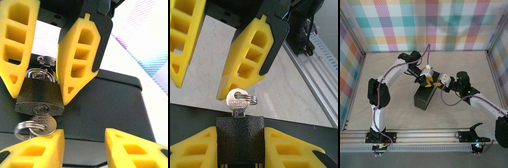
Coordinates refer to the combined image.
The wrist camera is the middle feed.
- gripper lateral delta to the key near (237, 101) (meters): left 0.003
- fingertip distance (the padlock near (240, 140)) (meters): 0.011
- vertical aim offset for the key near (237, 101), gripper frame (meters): up 0.020
